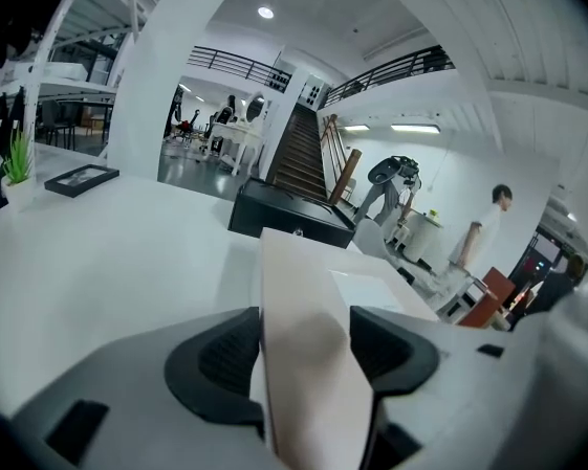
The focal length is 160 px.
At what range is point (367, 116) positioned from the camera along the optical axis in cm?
345.8

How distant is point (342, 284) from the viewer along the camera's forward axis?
13.0cm

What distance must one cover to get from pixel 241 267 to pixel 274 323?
0.477 ft

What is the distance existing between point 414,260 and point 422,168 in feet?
6.434

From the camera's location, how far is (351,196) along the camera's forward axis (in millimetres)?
4354

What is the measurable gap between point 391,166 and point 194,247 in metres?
2.188

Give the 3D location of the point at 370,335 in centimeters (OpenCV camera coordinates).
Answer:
(3.8, 5.2, 6.8)

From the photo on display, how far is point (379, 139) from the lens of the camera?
3641 mm

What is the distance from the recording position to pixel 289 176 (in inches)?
125.57

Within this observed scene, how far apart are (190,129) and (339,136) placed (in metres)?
4.590

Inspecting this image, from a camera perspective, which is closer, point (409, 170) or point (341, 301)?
point (341, 301)

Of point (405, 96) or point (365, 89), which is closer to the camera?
point (405, 96)

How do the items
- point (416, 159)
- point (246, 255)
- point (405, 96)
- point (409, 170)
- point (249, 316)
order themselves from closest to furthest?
point (249, 316) < point (246, 255) < point (409, 170) < point (405, 96) < point (416, 159)

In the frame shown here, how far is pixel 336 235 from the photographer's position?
1.021 feet

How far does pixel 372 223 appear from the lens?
814 millimetres

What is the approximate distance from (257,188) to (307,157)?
393.4 cm

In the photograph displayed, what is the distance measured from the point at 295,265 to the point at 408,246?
2901 mm

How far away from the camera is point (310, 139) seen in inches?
163.93

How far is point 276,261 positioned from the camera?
128mm

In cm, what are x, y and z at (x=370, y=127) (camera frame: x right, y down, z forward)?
(231.4, -334.4, 395.7)

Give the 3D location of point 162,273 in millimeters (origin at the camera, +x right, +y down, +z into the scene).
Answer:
(-161, 48, 164)

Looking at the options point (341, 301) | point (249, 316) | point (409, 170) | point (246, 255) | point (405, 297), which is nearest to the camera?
point (249, 316)
